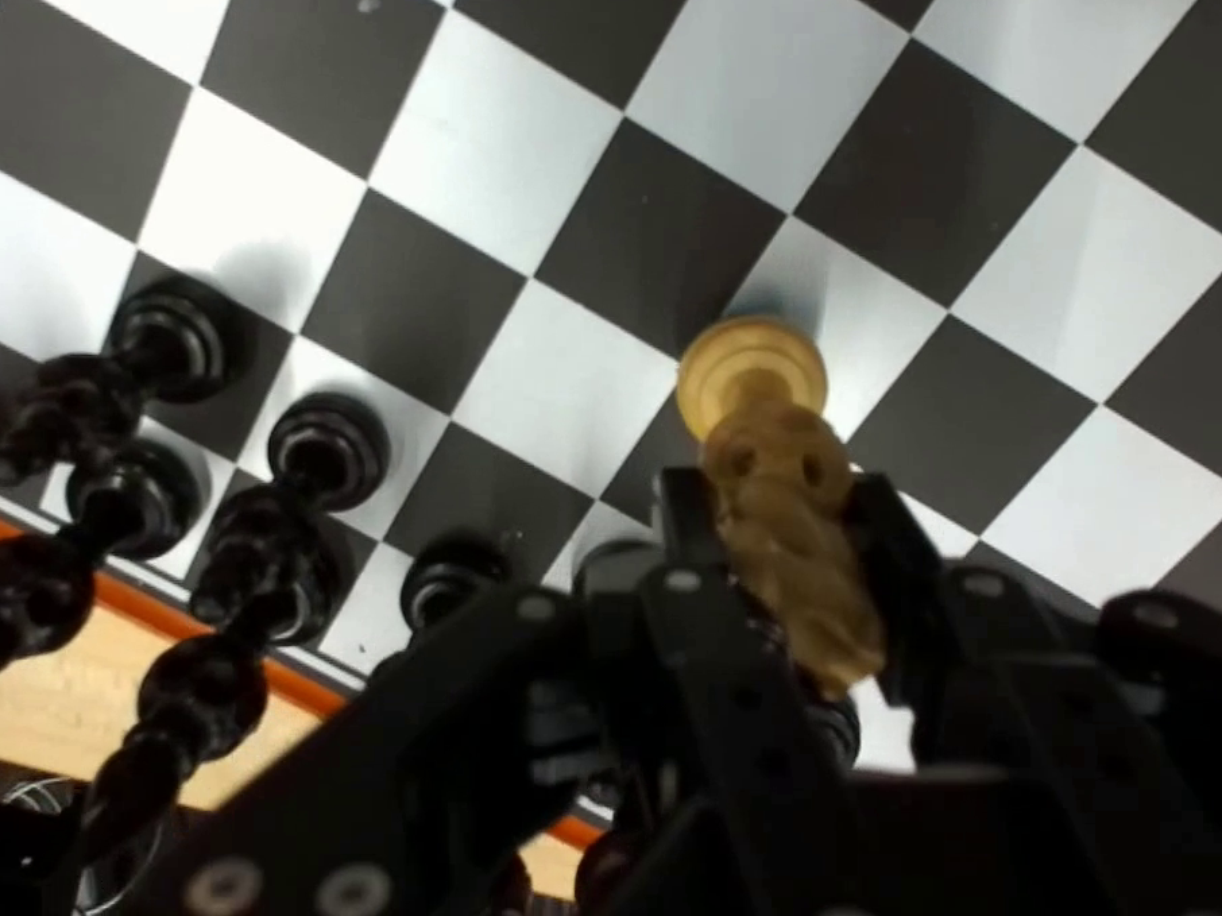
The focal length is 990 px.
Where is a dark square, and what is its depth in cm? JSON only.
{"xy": [943, 165], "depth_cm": 19.3}
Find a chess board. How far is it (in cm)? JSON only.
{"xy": [1068, 167], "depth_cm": 19.1}
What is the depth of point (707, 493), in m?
0.156
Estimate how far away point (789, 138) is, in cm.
19.4
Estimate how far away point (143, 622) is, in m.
0.271
